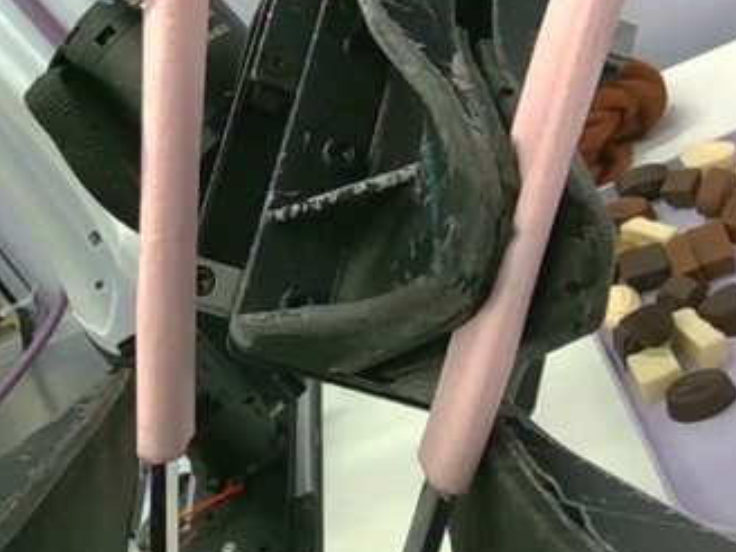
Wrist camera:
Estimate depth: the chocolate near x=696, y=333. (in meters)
about 0.538m
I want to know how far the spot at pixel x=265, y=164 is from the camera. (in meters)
about 0.200m
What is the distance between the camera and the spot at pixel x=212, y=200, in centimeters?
about 19.8cm
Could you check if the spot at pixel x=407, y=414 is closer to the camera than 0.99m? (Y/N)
Y
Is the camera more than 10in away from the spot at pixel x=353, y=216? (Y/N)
N
